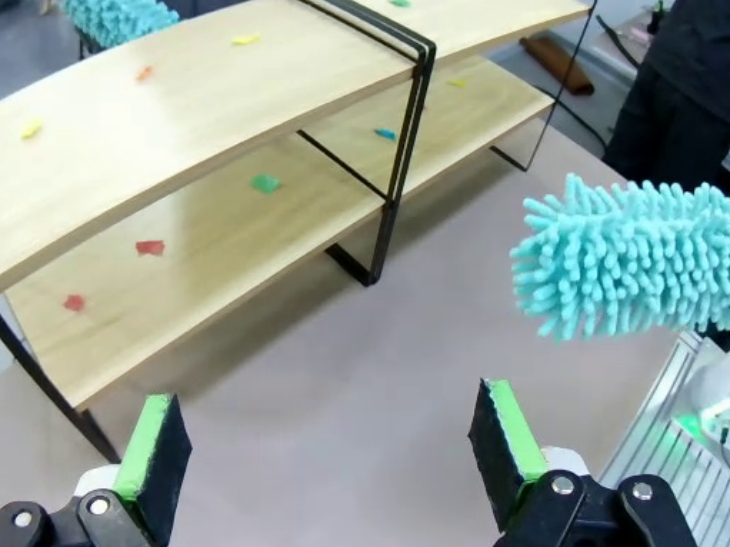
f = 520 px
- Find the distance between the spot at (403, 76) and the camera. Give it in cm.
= 44.5
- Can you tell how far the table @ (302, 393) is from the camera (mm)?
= 600
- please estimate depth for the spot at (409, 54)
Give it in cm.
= 44.8
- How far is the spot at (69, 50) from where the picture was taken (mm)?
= 2390
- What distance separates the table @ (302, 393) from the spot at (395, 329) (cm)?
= 15.2
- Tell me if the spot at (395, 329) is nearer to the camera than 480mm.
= No
